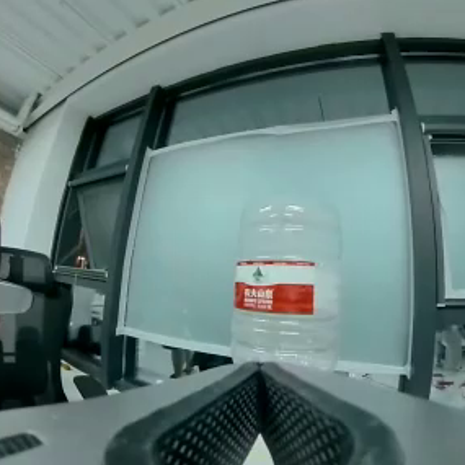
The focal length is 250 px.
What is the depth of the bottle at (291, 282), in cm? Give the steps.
Actual span ≈ 20.4 cm
Edges: (236, 279), (339, 285)
Span in pixels = √((339 − 236)² + (285 − 279)²) = 103 px
Distance = focal length × actual span / span in pixels = 250 × 20.4 / 103 = 49.5 cm
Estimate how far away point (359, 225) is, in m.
1.03
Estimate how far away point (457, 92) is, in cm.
101.9
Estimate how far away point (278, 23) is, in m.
1.12
